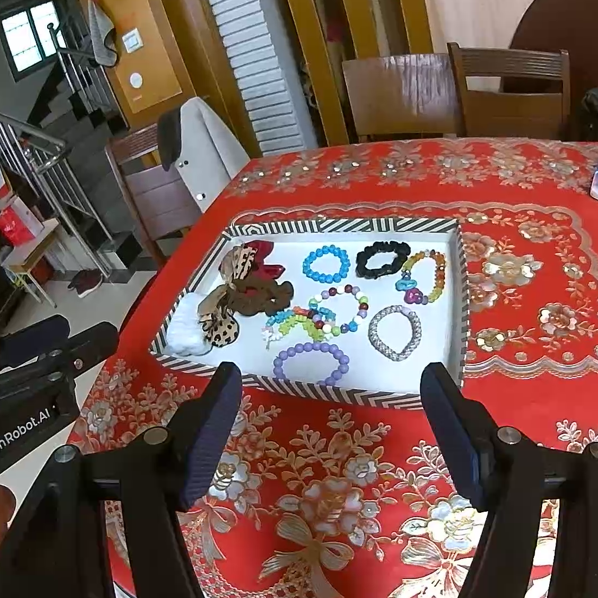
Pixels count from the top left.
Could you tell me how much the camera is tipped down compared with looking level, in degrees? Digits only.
44
